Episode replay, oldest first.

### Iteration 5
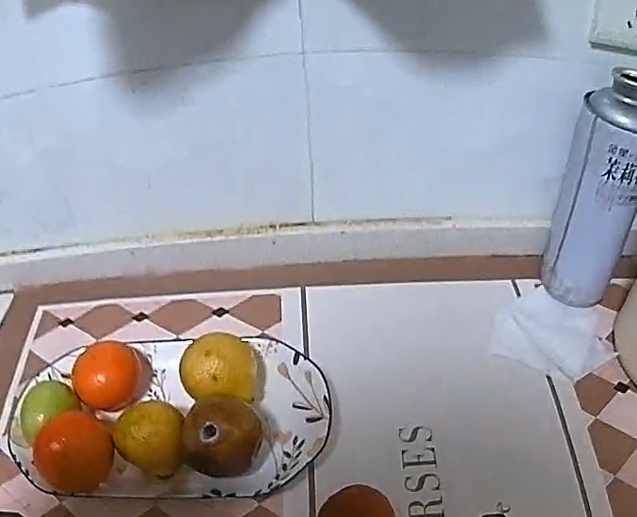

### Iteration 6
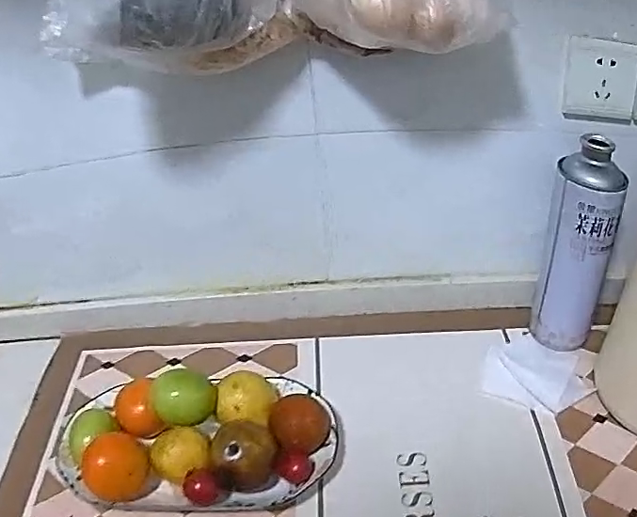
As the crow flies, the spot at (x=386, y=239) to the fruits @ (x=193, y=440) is 31.4 centimeters.
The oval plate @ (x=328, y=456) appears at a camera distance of 49.9 centimeters.
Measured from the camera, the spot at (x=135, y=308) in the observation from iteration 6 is 68.2 centimeters away.
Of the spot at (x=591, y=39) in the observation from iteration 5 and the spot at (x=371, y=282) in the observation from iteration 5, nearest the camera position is the spot at (x=591, y=39) in the observation from iteration 5.
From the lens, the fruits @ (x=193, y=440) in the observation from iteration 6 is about 47.6 centimeters away.
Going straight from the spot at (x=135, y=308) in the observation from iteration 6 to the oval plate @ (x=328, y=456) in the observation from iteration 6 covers 31.9 centimeters.
